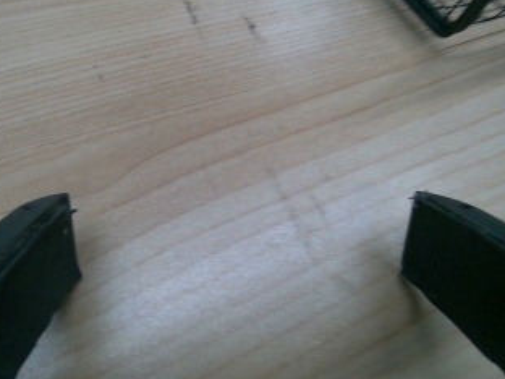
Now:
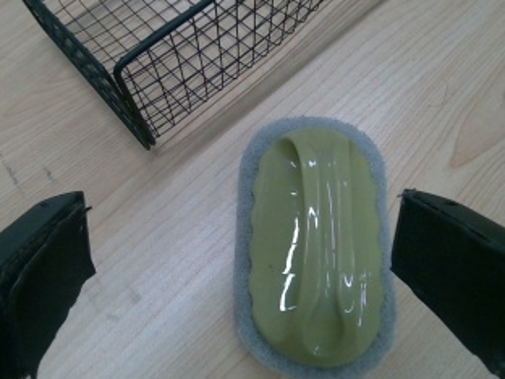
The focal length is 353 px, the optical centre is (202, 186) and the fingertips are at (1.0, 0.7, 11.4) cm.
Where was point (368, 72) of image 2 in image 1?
out of view
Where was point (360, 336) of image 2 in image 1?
out of view
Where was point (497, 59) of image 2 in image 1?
out of view
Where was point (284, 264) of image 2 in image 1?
out of view
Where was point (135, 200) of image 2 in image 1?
[398, 105]
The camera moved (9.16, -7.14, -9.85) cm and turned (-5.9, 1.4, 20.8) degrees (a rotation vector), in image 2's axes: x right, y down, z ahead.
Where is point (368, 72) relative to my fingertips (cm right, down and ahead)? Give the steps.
Match in image 1: out of view, so can't triangulate
Estimated depth: about 23.2 cm
Right of the camera = (x - centre x) * depth / focal length = (368 - 202) * 23.2 / 353 = 10.9 cm
Down from the camera = (y - centre y) * depth / focal length = (72 - 186) * 23.2 / 353 = -7.5 cm
From the fingertips = (right, down, depth) - fingertips = (10.9, -7.5, 23.2) - (1.0, 0.7, 11.4) = (9.9, -8.2, 11.8) cm
If I closed now, would that point be between the fingertips? no
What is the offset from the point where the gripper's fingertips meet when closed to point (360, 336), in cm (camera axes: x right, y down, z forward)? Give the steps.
Match in image 1: out of view, so can't triangulate
Estimated depth: about 15.1 cm
Right of the camera = (x - centre x) * depth / focal length = (360 - 202) * 15.1 / 353 = 6.8 cm
Down from the camera = (y - centre y) * depth / focal length = (336 - 186) * 15.1 / 353 = 6.4 cm
From the fingertips = (right, down, depth) - fingertips = (6.8, 6.4, 15.1) - (1.0, 0.7, 11.4) = (5.8, 5.7, 3.7) cm
If I closed now, would that point be between the fingertips? no
